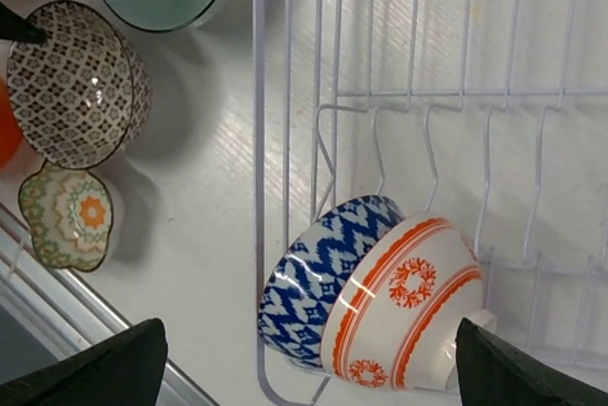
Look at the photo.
how far left or right do the fingers have to go to be in line with the orange-patterned bowl at 407,304 -> 45 millimetres right
Check whether the blue zigzag bowl at 310,279 sits less than 300 millimetres away from the jaw tips. True or false? -> True
Robot self-check: advance 100 millimetres in gripper direction; still short of the orange-patterned bowl at 407,304? True or false? -> False
